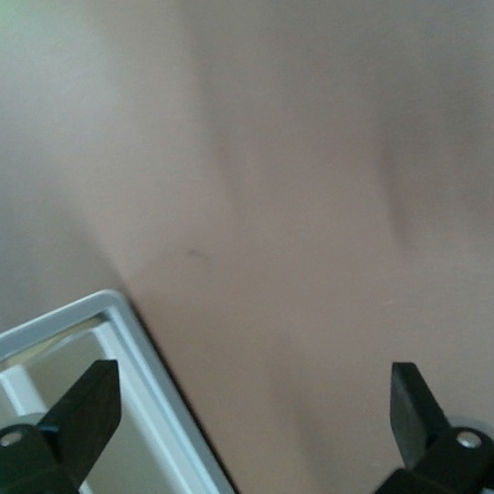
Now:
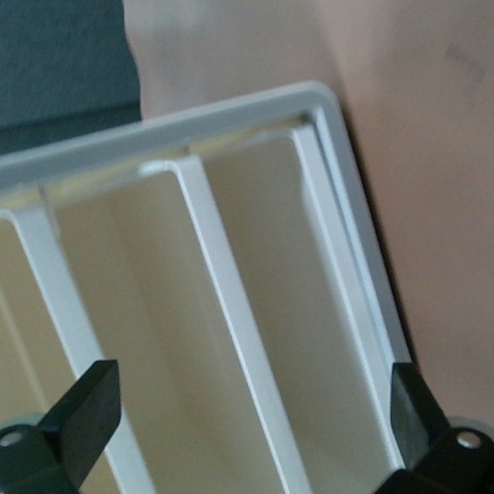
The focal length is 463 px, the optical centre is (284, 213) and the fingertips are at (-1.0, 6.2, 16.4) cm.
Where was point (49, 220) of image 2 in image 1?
out of view
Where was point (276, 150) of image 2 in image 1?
[83, 345]
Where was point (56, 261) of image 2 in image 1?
out of view
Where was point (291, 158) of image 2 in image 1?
[96, 350]
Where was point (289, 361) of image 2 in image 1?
out of view
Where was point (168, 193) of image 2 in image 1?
out of view
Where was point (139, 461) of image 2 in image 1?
out of view
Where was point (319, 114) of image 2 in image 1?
[113, 311]
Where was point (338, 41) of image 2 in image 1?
[117, 258]
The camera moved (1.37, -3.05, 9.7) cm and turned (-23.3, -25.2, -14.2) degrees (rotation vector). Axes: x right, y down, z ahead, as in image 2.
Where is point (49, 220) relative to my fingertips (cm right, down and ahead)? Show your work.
In image 1: out of view, so can't triangulate
Depth ≈ 18.4 cm
Right of the camera = (x - centre x) × depth / focal length = (49 - 284) × 18.4 / 463 = -9.3 cm
Down from the camera = (y - centre y) × depth / focal length = (220 - 213) × 18.4 / 463 = 0.3 cm
Offset = (right, down, depth) - fingertips = (-9.3, 0.3, 18.4) - (-1.0, 6.2, 16.4) = (-8.3, -5.9, 2.0) cm
Would the fingertips close on that exact spot? no
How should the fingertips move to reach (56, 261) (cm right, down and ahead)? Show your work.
In image 1: out of view, so can't triangulate
Depth ≈ 18.1 cm
Right of the camera = (x - centre x) × depth / focal length = (56 - 284) × 18.1 / 463 = -8.9 cm
Down from the camera = (y - centre y) × depth / focal length = (261 - 213) × 18.1 / 463 = 1.9 cm
Offset = (right, down, depth) - fingertips = (-8.9, 1.9, 18.1) - (-1.0, 6.2, 16.4) = (-7.9, -4.3, 1.7) cm
Would the fingertips close on that exact spot? no
